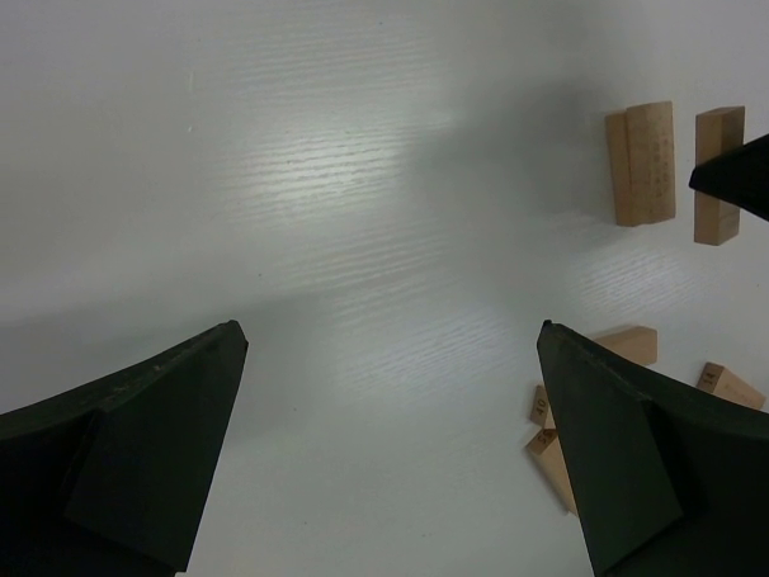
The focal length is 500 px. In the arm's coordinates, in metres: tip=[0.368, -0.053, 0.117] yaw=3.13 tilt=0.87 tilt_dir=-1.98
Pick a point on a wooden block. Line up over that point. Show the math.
Wooden block: pixel (717, 379)
Spot straight below the gripper: (304, 294)
Gap right in the picture ≈ 0.327 m
Gap up in the picture ≈ -0.090 m
Picture right, in the arm's axes = (cos(yaw), sin(yaw)) = (cos(3.13), sin(3.13)) = (-1.000, 0.012)
Picture up, in the arm's axes = (-sin(yaw), cos(yaw)) = (-0.012, -1.000)
Move = gap right * picture right + gap up * picture up = 0.327 * (-1.000, 0.012) + (-0.090) * (-0.012, -1.000) = (-0.326, 0.094) m
Target = tip + move = (0.368, -0.053) + (-0.326, 0.094) = (0.042, 0.041) m
Distance to move = sqrt((-0.326)^2 + 0.094^2) = 0.339 m
Lined up before the move (within 0.02 m)? 0.339 >= 0.02, so no
